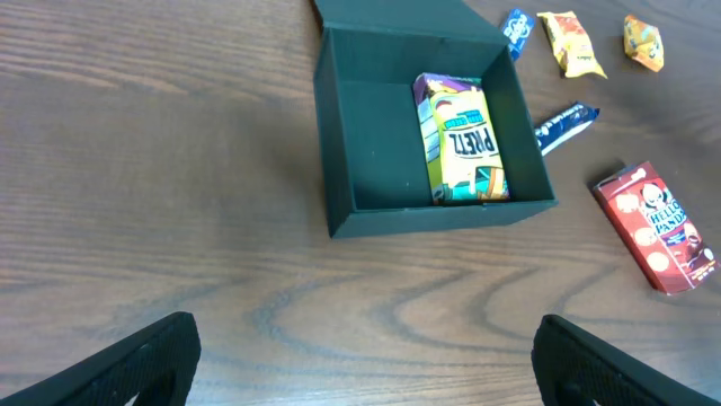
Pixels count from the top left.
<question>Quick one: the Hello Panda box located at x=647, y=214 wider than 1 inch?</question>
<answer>yes</answer>
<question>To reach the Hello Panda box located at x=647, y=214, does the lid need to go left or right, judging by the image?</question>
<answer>right</answer>
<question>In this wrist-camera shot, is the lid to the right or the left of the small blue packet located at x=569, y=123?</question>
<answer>left</answer>
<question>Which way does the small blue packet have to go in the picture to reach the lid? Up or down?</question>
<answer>up</answer>
